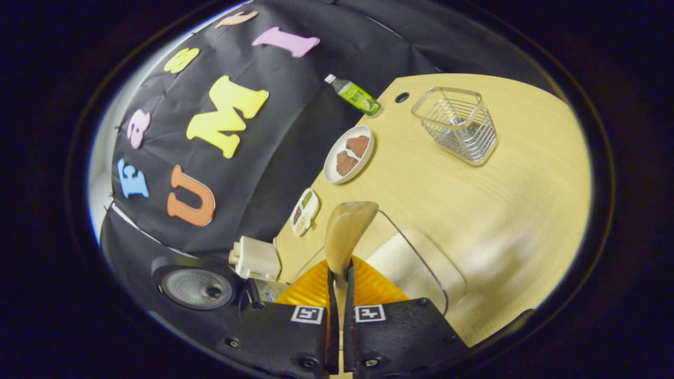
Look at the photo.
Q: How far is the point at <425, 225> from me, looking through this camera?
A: 23.1 centimetres.
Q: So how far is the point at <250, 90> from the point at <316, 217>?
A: 62.1 centimetres.
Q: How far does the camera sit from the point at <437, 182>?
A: 24.3 centimetres.
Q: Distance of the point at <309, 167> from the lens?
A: 71.7 centimetres.
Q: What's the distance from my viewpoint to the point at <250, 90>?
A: 49.4 centimetres.
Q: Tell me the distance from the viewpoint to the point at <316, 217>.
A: 49.4 centimetres.
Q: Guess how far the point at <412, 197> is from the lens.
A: 27.4 centimetres.
